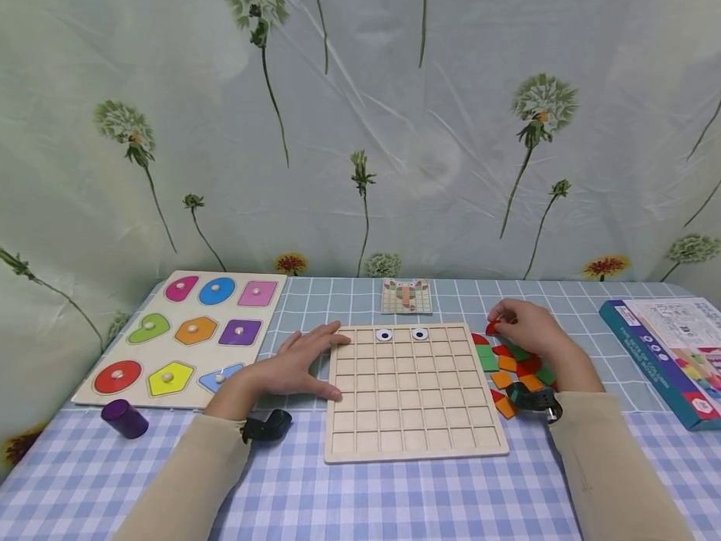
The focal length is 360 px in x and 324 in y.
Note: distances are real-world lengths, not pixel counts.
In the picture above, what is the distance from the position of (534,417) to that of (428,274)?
0.337 metres

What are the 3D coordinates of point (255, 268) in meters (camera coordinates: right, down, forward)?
(-0.214, -0.004, 0.751)

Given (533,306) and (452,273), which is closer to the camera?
(533,306)

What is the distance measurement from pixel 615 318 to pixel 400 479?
43.3 cm

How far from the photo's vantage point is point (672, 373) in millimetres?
473

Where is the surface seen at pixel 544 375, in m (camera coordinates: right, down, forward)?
(0.265, 0.168, 0.509)

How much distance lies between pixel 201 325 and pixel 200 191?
251mm

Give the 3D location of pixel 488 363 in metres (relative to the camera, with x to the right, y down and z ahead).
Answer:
(0.191, 0.154, 0.529)

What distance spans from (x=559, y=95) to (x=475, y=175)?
160 mm

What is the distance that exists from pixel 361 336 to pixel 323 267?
0.224m

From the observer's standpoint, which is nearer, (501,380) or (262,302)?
(501,380)

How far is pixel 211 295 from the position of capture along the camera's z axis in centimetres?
66.1

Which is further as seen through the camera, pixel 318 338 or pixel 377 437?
pixel 318 338

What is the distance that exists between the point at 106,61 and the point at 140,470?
56.8 cm

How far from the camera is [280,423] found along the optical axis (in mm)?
462

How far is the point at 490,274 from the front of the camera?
0.699m

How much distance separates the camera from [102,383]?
1.721 ft

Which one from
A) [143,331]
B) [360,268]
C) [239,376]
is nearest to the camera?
[239,376]

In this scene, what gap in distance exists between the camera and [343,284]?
694 mm

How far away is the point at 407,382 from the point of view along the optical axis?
51.0 cm

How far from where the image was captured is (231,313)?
24.62 inches

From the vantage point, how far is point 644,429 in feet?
1.483

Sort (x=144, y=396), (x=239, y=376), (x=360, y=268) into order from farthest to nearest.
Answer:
(x=360, y=268), (x=144, y=396), (x=239, y=376)
